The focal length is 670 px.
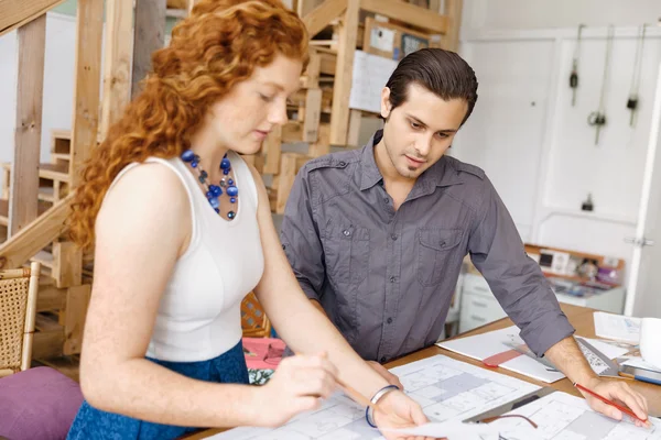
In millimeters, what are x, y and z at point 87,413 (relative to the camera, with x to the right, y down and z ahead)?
(-437, 348, 1209)

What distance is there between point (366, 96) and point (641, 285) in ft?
6.37

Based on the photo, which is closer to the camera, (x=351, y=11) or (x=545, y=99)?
(x=351, y=11)

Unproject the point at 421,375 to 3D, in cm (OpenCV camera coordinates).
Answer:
(21, 37, 157)

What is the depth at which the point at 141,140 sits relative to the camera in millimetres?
1061

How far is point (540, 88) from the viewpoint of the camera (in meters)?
4.76

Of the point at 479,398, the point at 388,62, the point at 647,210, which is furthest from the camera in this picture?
the point at 388,62

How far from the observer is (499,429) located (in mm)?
1277

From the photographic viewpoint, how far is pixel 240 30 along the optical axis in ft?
3.45

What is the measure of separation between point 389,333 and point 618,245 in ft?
10.1

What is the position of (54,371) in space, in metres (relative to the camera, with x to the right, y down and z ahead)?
(-0.87, 0.48, 2.11)

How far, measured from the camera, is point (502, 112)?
4.96m

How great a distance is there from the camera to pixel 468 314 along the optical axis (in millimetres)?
4660

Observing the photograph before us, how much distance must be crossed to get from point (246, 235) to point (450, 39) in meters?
4.05

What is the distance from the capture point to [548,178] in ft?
15.5

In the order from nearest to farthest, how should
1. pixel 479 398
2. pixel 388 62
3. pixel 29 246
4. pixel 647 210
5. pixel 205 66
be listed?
pixel 205 66 → pixel 479 398 → pixel 29 246 → pixel 647 210 → pixel 388 62

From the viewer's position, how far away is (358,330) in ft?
6.10

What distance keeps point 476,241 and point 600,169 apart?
2.93 m

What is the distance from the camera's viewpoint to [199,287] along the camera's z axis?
3.61ft

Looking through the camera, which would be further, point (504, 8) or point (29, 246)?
point (504, 8)

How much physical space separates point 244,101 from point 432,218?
2.97 feet

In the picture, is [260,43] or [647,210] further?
[647,210]

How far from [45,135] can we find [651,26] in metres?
4.63
